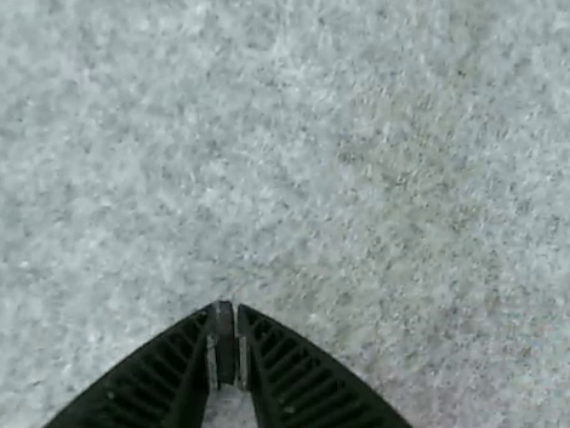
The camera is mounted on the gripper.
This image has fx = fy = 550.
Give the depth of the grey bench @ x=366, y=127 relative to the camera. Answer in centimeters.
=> 13.9 centimeters.
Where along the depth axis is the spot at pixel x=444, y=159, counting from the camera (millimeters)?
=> 146 millimeters.
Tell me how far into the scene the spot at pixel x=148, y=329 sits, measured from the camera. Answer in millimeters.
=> 126 millimeters.
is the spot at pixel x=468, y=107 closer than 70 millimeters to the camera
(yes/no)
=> No.
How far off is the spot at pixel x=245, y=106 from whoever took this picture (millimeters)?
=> 129 millimeters.
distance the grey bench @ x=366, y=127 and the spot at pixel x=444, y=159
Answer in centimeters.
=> 2.3 centimeters.
